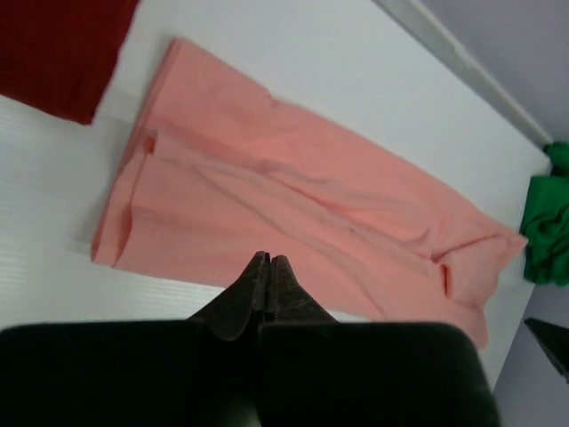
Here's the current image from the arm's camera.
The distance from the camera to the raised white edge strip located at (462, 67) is 17.7 inches.
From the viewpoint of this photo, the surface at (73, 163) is 9.7 inches away.
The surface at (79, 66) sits 8.2 inches from the camera.
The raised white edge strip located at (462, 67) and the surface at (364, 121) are 7.2 inches apart.
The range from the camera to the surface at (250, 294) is 3.7 inches.
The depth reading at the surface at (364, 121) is 15.0 inches.
